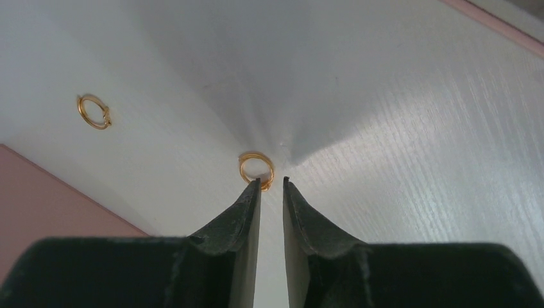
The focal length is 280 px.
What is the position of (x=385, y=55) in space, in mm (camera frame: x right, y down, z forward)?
(45, -40, 112)

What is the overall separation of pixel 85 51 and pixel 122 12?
36 millimetres

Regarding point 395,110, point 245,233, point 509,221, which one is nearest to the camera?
point 245,233

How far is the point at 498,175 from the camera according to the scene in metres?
0.131

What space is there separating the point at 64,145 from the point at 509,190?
10.71 inches

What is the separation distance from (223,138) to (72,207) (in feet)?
0.490

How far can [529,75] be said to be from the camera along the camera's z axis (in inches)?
4.11

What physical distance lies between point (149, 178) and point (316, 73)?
0.451 feet

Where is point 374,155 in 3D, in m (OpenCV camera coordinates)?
(0.051, 0.001, 0.140)

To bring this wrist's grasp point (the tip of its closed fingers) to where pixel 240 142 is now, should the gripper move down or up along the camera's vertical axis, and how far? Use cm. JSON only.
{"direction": "up", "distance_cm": 2.4}

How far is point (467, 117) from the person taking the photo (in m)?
0.119

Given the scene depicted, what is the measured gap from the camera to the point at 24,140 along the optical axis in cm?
20.1

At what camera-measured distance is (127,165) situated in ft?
0.623

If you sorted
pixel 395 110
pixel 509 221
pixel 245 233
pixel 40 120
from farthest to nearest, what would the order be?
1. pixel 40 120
2. pixel 509 221
3. pixel 395 110
4. pixel 245 233

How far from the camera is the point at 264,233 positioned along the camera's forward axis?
7.77 inches

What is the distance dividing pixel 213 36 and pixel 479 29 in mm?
105

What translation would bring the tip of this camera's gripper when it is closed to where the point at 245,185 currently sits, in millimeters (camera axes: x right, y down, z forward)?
(-17, 3, 25)

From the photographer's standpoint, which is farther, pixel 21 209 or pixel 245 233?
pixel 21 209

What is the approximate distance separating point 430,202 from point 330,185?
0.177 ft

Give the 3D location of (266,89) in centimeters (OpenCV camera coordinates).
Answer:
(-0.4, -3.1, 13.3)

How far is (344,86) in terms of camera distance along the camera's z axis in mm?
124

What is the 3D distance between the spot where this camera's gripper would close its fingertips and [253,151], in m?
0.023

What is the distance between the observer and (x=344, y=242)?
7.1 cm

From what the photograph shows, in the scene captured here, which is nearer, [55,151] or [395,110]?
[395,110]

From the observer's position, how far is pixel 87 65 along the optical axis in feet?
0.491

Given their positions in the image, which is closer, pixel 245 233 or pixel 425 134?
pixel 245 233

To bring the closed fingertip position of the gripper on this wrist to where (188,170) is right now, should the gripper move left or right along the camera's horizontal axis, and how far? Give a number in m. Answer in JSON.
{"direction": "left", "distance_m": 0.054}
